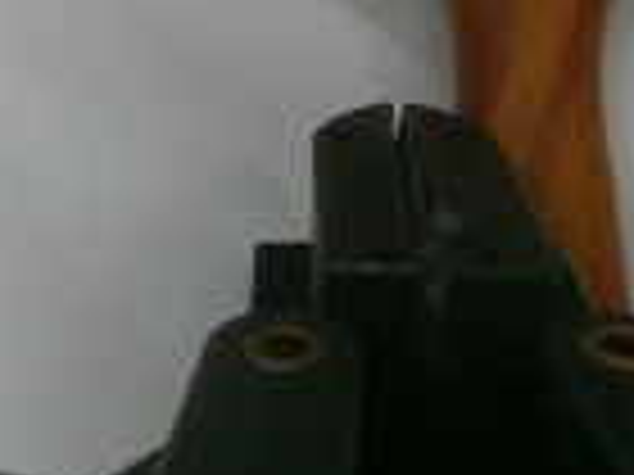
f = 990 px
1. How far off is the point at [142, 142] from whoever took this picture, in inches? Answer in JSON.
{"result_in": 4.9}
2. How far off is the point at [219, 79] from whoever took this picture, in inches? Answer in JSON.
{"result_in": 5.0}
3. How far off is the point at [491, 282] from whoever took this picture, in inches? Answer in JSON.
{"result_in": 3.0}
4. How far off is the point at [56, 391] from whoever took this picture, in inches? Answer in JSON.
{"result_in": 4.7}
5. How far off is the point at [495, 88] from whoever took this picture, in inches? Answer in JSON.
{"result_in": 3.9}
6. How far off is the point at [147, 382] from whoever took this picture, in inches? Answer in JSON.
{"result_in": 4.7}
